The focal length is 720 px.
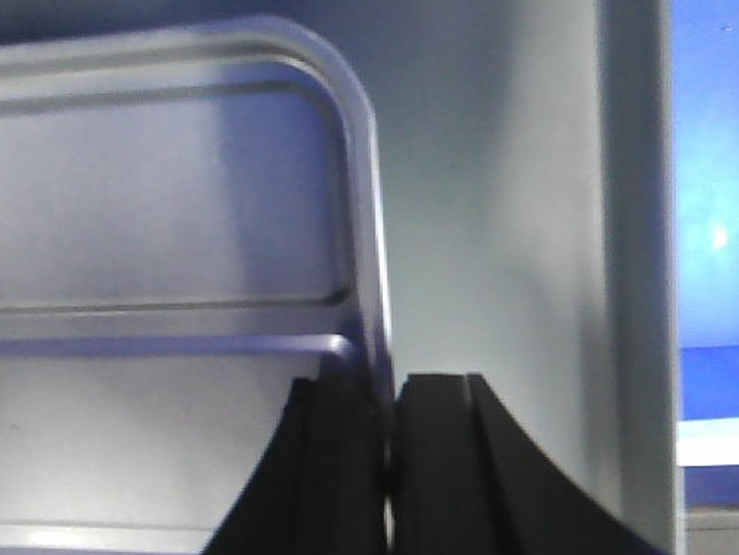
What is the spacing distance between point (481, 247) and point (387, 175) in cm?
2.6

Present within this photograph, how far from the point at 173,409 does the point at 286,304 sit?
0.104 feet

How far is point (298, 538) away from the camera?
76 millimetres

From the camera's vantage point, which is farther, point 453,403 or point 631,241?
point 631,241

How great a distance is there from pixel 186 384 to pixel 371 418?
0.161 ft

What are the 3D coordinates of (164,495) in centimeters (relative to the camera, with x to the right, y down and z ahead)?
(-4.0, 4.2, 14.4)

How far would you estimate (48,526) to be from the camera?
0.152 m

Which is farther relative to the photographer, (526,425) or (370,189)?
(526,425)

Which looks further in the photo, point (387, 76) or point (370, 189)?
point (387, 76)

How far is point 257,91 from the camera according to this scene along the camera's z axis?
0.117 meters

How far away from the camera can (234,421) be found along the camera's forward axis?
0.136 m

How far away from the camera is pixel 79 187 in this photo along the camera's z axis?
12.9 cm

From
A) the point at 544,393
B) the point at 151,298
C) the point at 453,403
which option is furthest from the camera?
the point at 544,393

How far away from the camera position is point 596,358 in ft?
0.555

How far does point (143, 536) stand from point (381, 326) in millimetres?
70

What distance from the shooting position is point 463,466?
8.9cm

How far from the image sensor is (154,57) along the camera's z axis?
117 mm

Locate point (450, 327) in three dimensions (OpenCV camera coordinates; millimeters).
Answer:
(19, 12, 167)

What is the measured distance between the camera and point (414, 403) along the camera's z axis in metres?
0.101

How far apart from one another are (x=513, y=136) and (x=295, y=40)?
6.3cm

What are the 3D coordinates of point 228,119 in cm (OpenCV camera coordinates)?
(-2.4, -2.7, 12.0)

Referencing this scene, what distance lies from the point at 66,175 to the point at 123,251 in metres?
0.017

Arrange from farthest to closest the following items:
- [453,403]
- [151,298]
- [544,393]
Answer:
1. [544,393]
2. [151,298]
3. [453,403]
